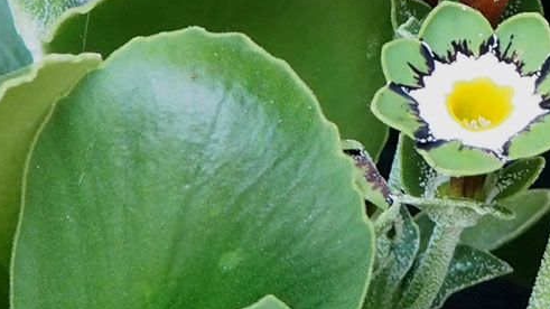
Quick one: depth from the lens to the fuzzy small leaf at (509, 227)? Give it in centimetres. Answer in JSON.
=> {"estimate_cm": 24}
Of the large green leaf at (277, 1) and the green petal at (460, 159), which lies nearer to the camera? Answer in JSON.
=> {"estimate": "green petal"}
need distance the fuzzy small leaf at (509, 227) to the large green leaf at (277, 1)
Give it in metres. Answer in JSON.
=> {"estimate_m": 0.06}
